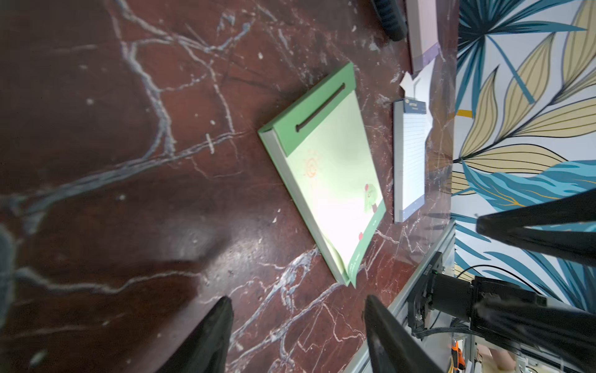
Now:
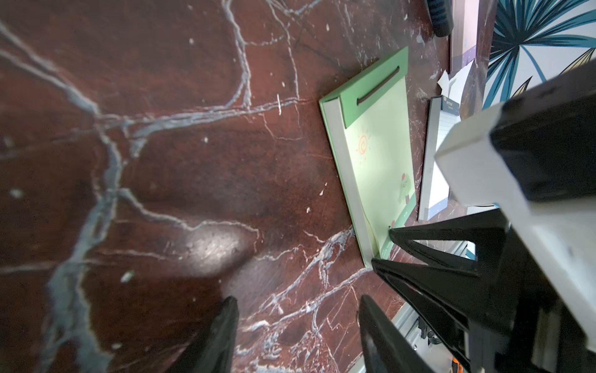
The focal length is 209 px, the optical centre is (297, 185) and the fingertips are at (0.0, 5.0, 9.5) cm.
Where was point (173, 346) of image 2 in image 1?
out of view
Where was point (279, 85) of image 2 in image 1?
[208, 124]
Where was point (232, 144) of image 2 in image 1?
[156, 195]
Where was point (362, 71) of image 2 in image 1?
[304, 93]
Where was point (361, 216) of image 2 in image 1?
[320, 237]
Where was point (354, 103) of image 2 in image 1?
[293, 131]
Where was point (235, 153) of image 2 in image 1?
[161, 202]
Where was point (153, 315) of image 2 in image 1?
out of view
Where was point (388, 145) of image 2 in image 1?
[344, 161]
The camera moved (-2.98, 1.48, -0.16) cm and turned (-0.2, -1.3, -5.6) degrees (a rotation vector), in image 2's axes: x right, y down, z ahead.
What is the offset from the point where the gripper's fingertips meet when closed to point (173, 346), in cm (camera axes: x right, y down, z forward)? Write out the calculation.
In image 1: out of view, so can't triangulate
Depth by eye ≈ 8.7 cm
Right of the camera ≈ -5.1 cm
Down from the camera ≈ 6.2 cm
From the fingertips = (right, down, depth) - fingertips = (-5.1, 6.2, 8.7) - (0.0, 5.0, 9.5) = (-5.1, 1.2, -0.8) cm
Would closing now pinch that exact spot? no
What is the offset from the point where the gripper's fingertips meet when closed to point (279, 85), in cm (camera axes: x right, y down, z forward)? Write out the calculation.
In image 1: (208, 124)
Lens distortion: small
Corrected for the turn = (208, 124) rotated by (0.2, 1.3, 5.6) degrees = (220, 116)
Shift in x = 220 - 279 = -59 px
Pixels from centre = 220 - 297 = -77 px
Depth = (focal length * move right - pixels from centre * move ahead) / shift = (209 * (-2.98) - (-77) * (-0.16)) / (-59) = (-622.82 - 12.32) / (-59) = -635.14 / (-59) = 10.8 cm
Right of the camera ≈ -0.9 cm
Down from the camera ≈ -4.8 cm
From the fingertips = (right, down, depth) - fingertips = (-0.9, -4.8, 10.8) - (0.0, 5.0, 9.5) = (-0.9, -9.8, 1.3) cm
Would closing now pinch that exact spot? no
